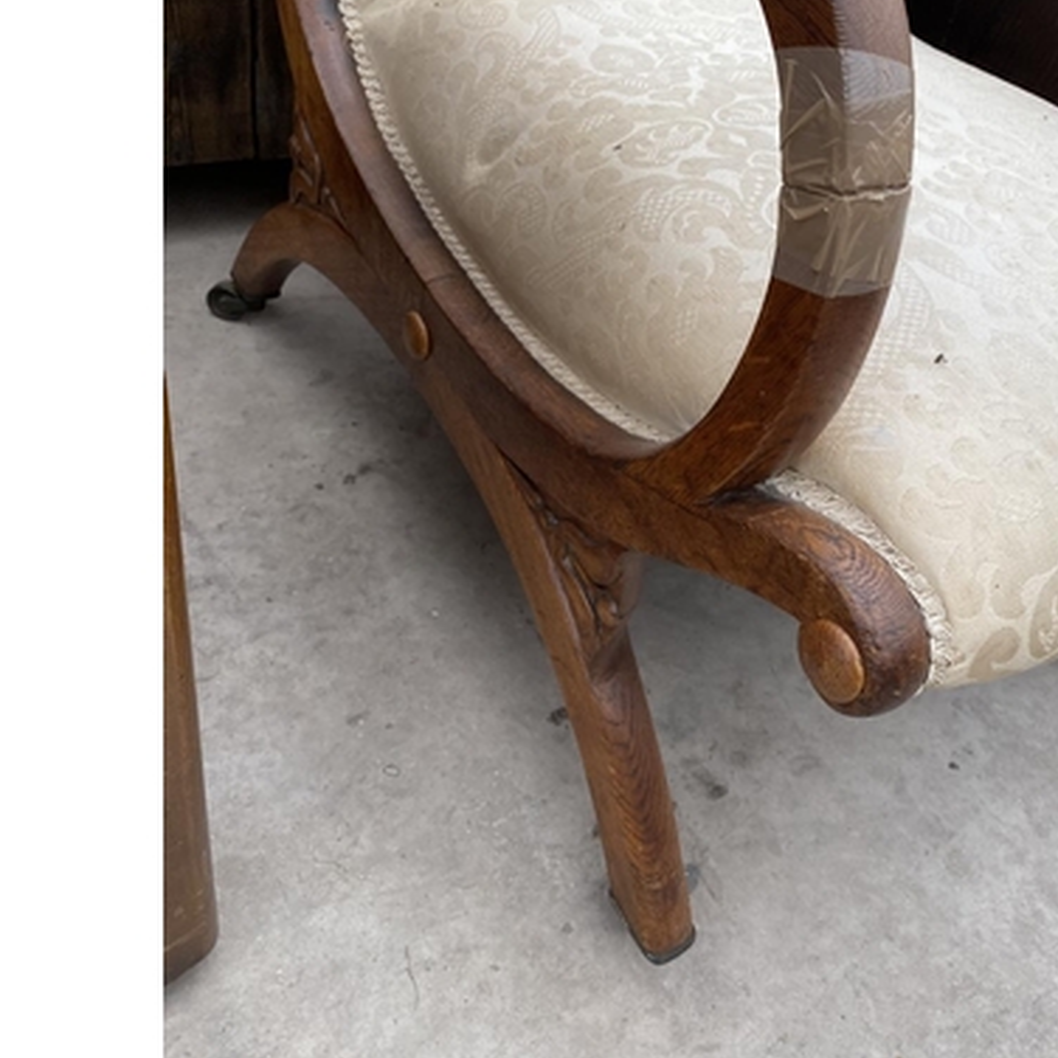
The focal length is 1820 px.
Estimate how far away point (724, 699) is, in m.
1.32
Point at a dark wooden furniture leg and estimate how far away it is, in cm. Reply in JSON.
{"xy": [181, 769], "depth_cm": 94.5}
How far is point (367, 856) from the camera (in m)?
1.14
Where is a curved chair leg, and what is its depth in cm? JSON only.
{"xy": [600, 693], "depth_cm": 110.4}
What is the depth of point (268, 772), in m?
1.17
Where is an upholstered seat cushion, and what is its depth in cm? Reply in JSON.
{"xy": [673, 271], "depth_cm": 94.2}
